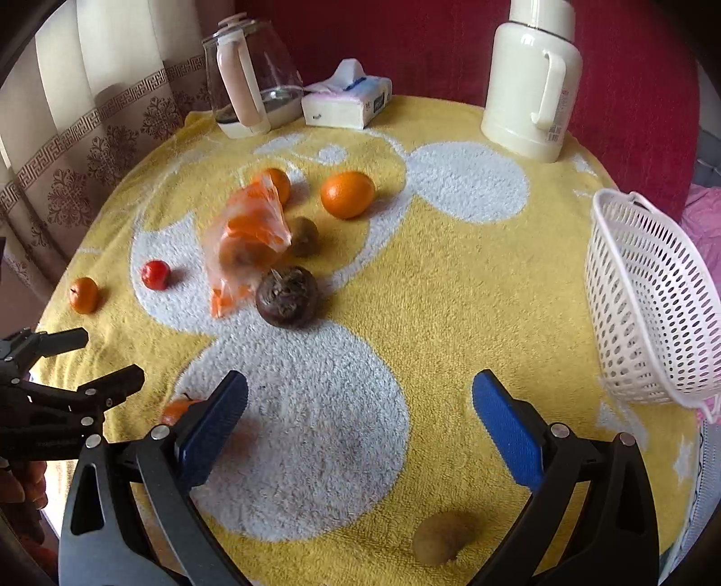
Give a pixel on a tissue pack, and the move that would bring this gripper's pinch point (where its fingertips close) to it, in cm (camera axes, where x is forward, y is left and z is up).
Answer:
[344,101], offset (16.2, 1.8, 28.5)

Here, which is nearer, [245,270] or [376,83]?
[245,270]

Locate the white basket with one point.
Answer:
[648, 305]

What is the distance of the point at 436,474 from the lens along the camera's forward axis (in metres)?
0.117

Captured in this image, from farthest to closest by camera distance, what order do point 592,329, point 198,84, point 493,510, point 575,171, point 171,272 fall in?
point 198,84 → point 575,171 → point 171,272 → point 592,329 → point 493,510

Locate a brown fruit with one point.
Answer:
[444, 539]

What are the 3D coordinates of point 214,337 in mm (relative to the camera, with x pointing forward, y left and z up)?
(171, 98, -29)

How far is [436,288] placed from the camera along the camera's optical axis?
0.179m

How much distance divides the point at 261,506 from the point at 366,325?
125 mm

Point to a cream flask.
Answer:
[531,85]

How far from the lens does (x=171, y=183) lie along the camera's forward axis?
0.286 m

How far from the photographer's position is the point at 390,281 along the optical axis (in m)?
0.185

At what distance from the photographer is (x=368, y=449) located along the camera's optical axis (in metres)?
0.129

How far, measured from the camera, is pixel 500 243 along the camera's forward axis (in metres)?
0.197

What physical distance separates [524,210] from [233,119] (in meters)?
0.404

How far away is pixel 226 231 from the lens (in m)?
0.153

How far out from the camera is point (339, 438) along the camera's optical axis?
133 millimetres

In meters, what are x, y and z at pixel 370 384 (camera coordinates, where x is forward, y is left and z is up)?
(0.148, -0.007, -0.049)

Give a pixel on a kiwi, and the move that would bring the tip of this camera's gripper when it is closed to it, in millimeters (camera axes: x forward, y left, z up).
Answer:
[304, 234], offset (59, 38, 79)

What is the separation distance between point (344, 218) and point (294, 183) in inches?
3.21

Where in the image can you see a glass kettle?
[246, 99]

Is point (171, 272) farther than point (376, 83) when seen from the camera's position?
No

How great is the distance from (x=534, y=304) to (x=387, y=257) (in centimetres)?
11.2
